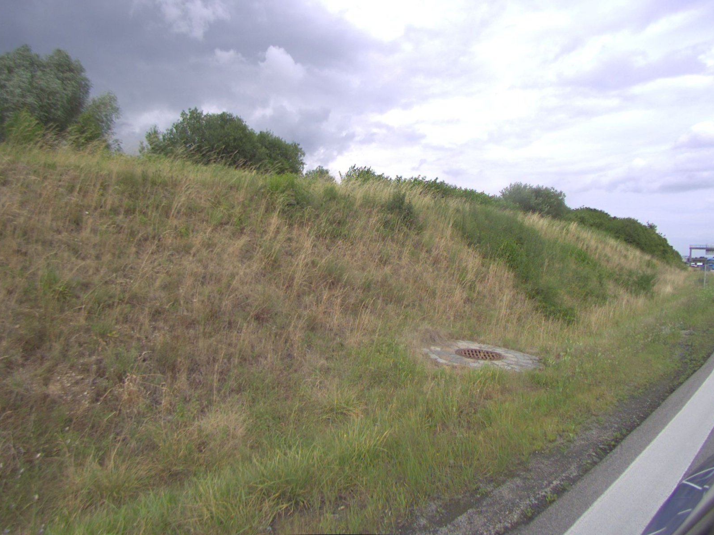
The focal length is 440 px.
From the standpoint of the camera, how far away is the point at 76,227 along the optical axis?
6658 mm

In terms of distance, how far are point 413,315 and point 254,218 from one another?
3.93 m

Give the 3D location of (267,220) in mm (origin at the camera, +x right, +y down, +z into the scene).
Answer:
(-1973, -995, 9727)

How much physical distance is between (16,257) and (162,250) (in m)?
2.00

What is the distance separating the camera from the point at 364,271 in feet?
31.4

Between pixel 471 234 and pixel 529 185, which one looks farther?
pixel 529 185

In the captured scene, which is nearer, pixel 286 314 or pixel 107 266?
pixel 107 266

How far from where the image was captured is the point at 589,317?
44.9 feet

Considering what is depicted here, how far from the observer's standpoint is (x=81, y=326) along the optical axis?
5281 mm

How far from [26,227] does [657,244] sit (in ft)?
254

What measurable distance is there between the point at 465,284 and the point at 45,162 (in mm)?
9848

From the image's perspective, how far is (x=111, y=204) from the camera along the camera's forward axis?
7422 millimetres

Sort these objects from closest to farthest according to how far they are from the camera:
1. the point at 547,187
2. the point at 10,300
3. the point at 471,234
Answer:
1. the point at 10,300
2. the point at 471,234
3. the point at 547,187

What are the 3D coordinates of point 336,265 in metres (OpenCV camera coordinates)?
(-0.42, -0.04, 8.83)

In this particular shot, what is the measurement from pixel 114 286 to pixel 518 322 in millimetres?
9061

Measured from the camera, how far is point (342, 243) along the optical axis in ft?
34.5

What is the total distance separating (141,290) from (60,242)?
1.39 metres

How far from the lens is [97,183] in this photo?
7834mm

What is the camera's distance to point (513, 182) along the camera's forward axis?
56640 millimetres

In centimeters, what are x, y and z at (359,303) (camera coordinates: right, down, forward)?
(3, 65, 830)

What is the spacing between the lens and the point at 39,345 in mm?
4808

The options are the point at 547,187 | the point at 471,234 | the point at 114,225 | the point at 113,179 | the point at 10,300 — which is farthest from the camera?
the point at 547,187

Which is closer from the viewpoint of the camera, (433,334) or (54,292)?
(54,292)
